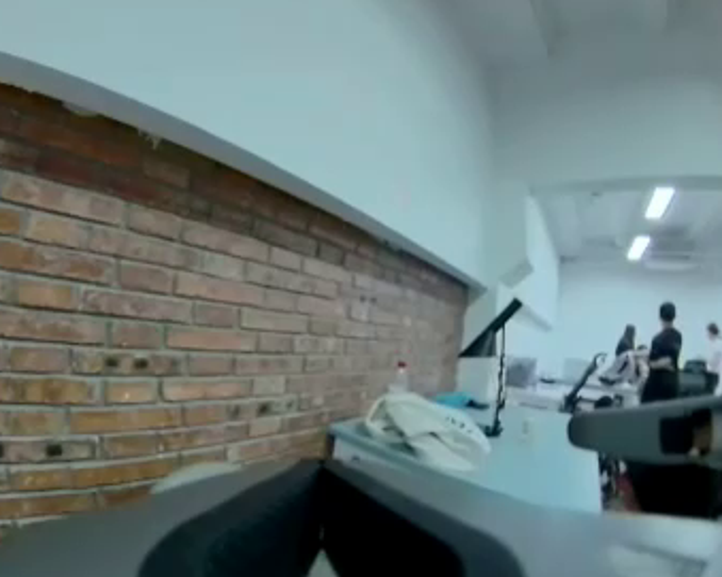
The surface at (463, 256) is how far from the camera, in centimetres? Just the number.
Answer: 156.9
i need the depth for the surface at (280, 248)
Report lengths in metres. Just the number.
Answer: 0.829
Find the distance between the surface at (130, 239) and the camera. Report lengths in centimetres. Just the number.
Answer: 52.2
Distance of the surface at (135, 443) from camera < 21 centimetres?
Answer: No
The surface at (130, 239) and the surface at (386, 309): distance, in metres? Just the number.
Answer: 0.938
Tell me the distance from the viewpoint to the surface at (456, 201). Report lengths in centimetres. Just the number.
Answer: 149.0
